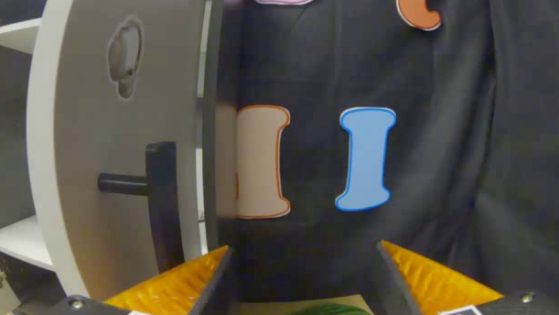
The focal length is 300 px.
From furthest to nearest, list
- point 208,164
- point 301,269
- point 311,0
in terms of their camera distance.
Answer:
1. point 301,269
2. point 311,0
3. point 208,164

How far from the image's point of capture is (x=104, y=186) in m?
0.124

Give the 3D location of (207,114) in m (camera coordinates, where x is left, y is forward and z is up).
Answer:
(0.081, 0.315, 0.052)

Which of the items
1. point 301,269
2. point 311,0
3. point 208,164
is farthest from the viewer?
point 301,269

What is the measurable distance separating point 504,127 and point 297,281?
803mm

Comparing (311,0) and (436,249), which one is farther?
(436,249)

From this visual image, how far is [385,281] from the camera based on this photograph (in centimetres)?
11.9

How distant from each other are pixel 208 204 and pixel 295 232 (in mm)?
474

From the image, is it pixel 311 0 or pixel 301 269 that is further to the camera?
pixel 301 269

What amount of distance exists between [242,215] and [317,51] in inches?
19.55

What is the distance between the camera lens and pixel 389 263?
124mm

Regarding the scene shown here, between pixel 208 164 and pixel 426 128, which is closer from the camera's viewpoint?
pixel 208 164

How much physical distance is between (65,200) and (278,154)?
617mm

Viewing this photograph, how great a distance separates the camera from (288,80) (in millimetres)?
670

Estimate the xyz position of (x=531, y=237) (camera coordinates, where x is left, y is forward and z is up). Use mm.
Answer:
(-684, 565, -282)

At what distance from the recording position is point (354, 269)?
31.73 inches

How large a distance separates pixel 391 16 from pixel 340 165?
47.9cm

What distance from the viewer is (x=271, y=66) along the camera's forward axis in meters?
0.658

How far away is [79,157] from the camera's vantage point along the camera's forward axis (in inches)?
4.22

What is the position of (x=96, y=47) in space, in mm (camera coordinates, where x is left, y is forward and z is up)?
(88, 109, 55)

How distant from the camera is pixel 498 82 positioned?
27.43 inches

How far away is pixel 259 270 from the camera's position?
76.5 centimetres

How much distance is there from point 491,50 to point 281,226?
881 millimetres
